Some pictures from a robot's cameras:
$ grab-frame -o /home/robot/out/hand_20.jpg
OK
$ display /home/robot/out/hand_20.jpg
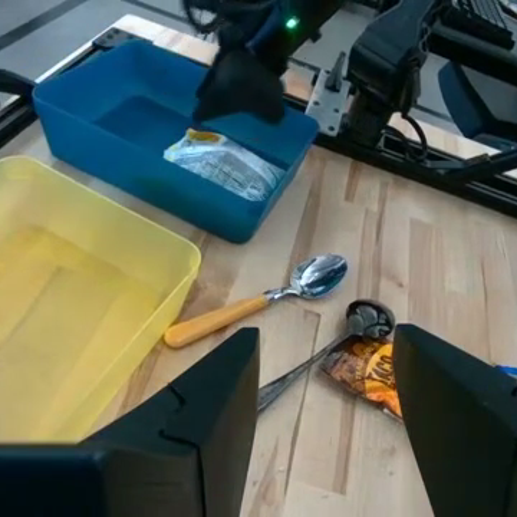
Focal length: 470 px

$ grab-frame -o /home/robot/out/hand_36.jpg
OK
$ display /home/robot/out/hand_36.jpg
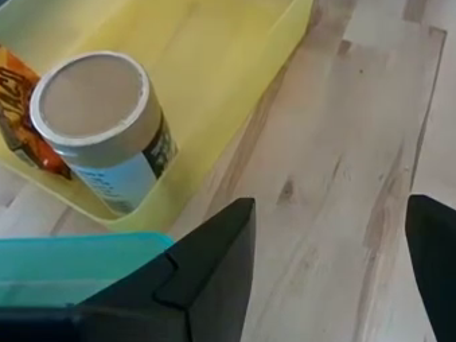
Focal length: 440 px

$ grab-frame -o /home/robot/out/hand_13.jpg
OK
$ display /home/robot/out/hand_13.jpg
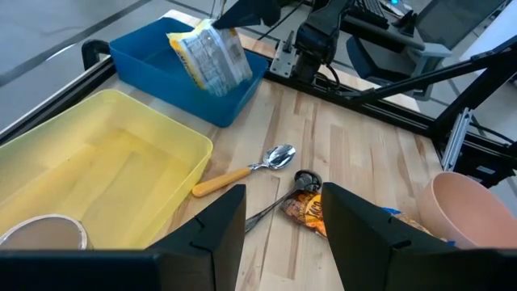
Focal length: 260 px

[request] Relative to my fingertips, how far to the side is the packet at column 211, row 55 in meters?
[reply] left 0.092
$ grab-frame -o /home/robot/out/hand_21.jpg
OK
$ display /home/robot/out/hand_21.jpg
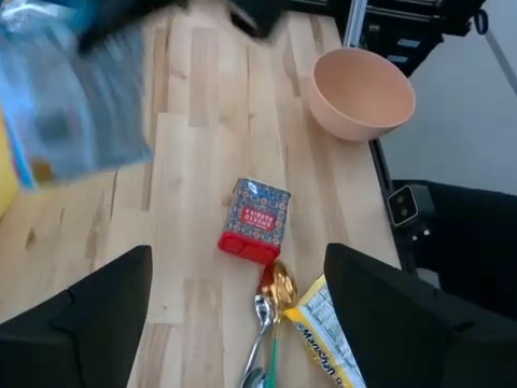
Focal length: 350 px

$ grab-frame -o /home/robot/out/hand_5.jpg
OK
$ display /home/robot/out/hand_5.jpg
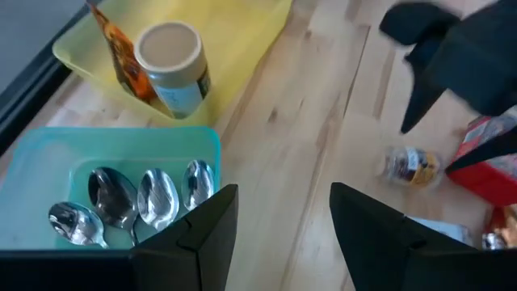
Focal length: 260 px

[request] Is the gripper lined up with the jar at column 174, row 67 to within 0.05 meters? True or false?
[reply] False
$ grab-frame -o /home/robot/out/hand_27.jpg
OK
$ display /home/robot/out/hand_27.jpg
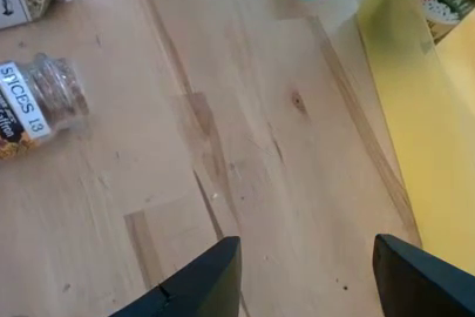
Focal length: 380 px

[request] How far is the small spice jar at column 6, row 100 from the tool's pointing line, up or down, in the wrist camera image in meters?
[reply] up 0.035
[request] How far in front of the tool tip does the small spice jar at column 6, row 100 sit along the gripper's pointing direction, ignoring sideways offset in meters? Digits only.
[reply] 0.073
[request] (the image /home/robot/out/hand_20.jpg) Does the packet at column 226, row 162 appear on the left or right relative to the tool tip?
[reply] left
